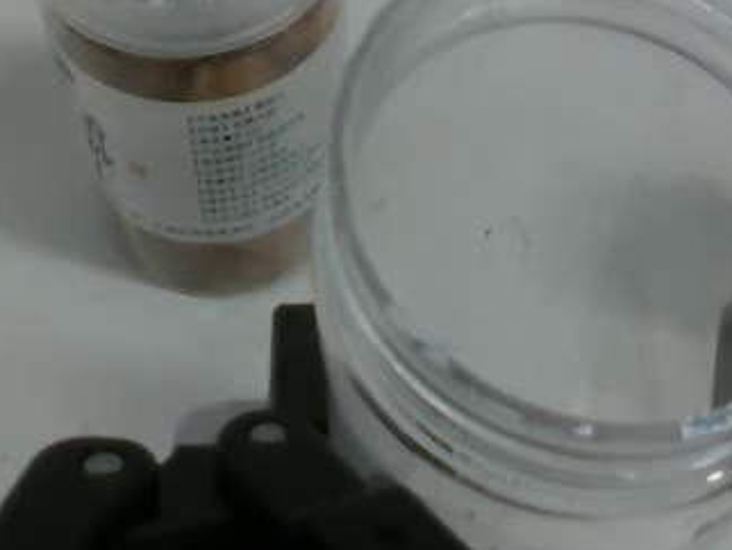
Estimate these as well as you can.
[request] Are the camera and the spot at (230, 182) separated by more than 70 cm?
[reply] no
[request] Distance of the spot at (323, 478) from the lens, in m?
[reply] 0.137
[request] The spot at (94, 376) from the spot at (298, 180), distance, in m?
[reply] 0.074
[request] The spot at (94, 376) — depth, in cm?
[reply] 33.5
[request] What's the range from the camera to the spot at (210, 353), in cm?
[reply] 33.9
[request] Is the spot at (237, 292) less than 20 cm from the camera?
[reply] no
